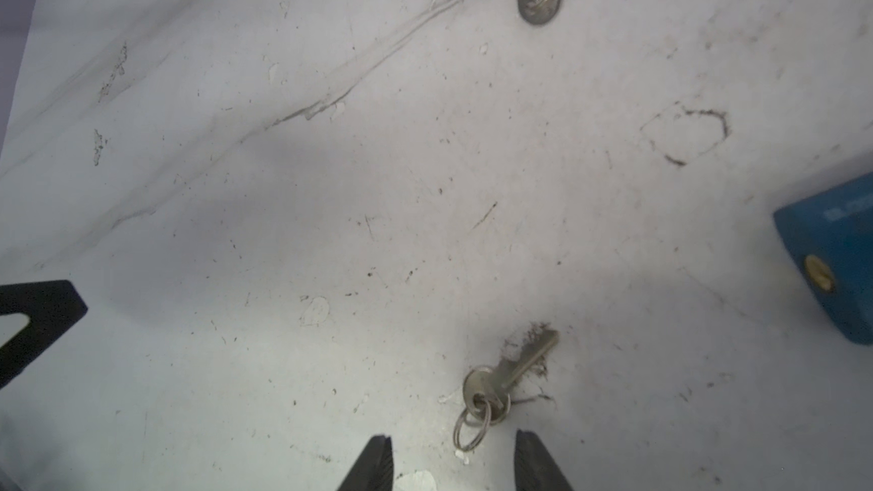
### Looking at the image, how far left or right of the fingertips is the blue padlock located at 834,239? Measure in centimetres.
10.0 centimetres to the right to line up with the blue padlock located at 834,239.

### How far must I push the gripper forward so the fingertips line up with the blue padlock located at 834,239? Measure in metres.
0.017 metres or so.

